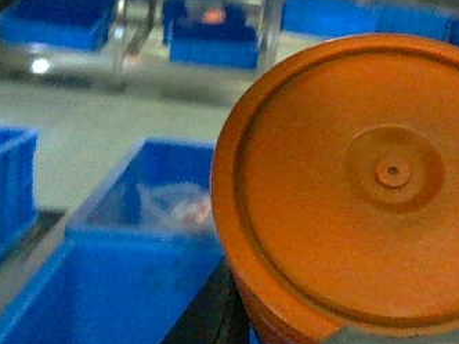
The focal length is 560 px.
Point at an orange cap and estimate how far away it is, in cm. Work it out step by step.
Position in the image: (398, 187)
Edge pixels: (389, 35), (403, 336)
Size in pixels = sqrt((403 - 389)**2 + (336 - 35)**2) = 301 px
Actual size ~ 3.6 cm
Distance from the camera = focal length * actual size / size in pixels = 560 * 3.6 / 301 = 6.7 cm
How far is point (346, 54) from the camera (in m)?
0.070
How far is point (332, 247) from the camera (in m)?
0.064
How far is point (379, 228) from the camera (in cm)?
6.4
